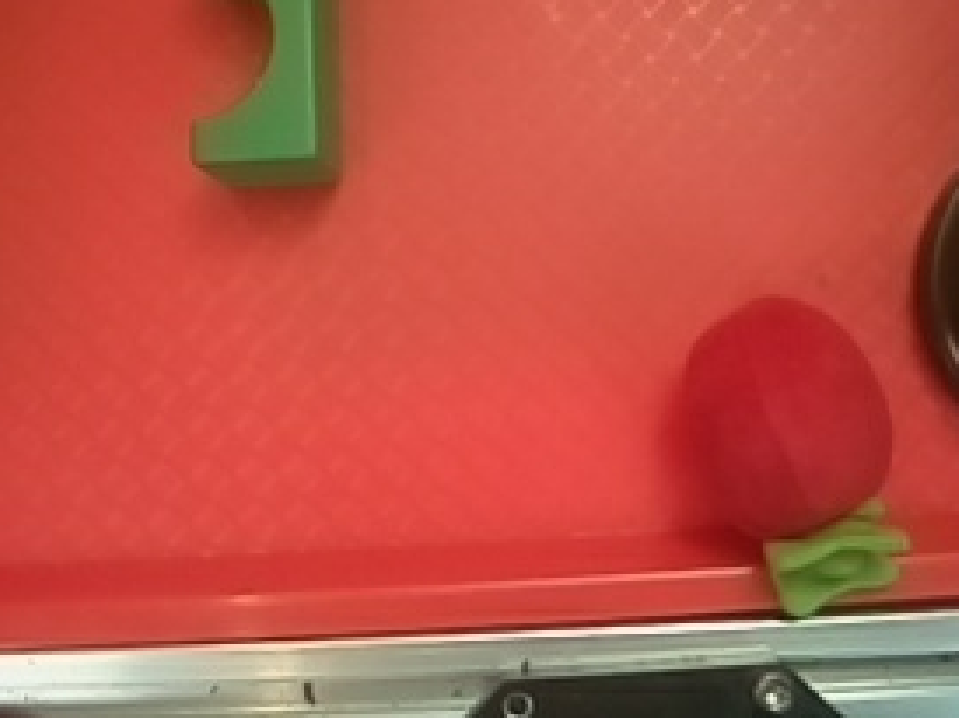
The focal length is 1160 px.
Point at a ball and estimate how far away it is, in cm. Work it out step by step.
Pixel: (789, 415)
Endpoints: (737, 311), (827, 524)
Span in the image = sqrt((827 - 737)**2 + (524 - 311)**2) = 231 px
Real span ~ 5.2 cm
Distance from the camera = focal length * real span / span in the image = 1160 * 5.2 / 231 = 26.1 cm
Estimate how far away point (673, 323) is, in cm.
29.0
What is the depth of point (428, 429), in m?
0.29
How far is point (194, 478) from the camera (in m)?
0.28
